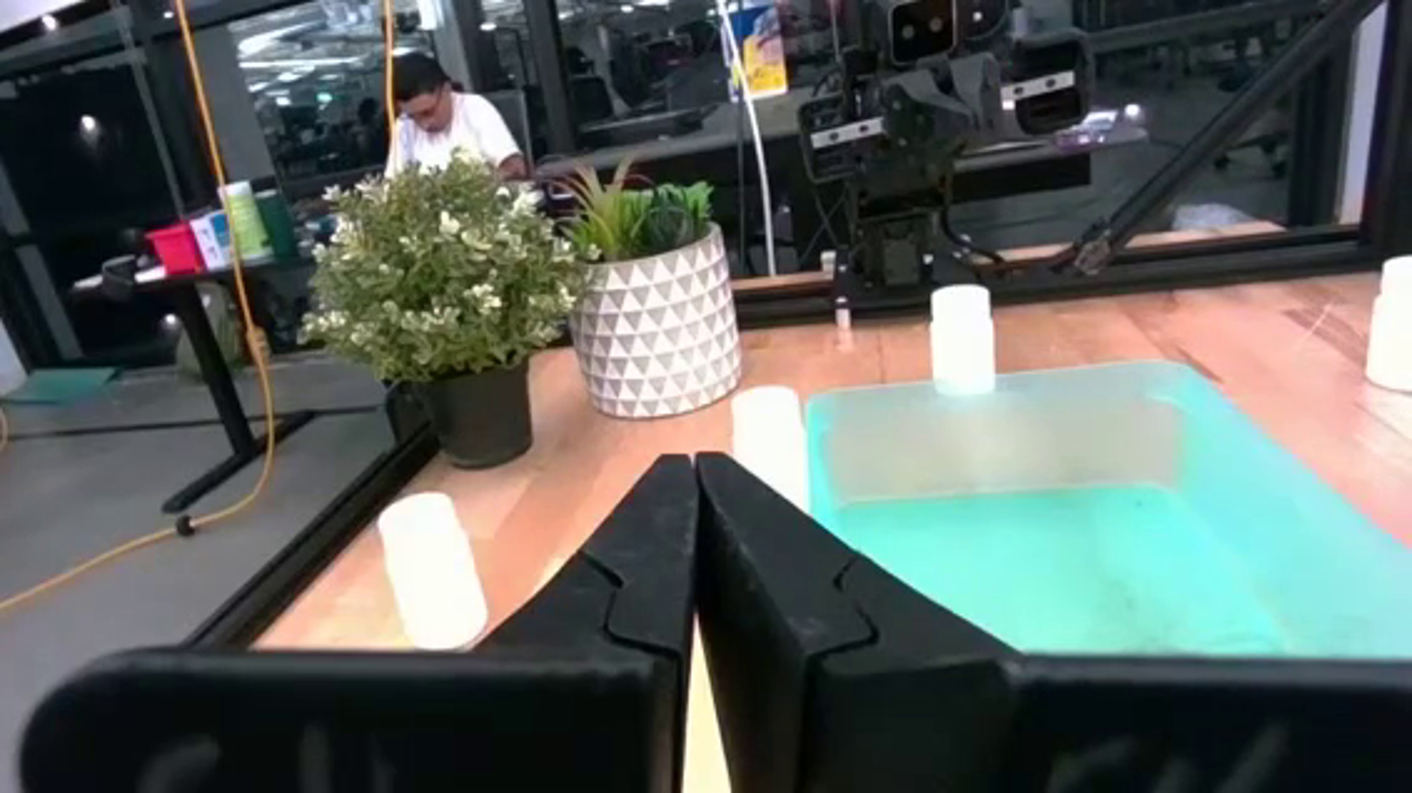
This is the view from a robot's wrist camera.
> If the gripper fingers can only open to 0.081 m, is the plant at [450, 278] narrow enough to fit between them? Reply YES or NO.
NO
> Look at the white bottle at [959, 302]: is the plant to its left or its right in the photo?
left
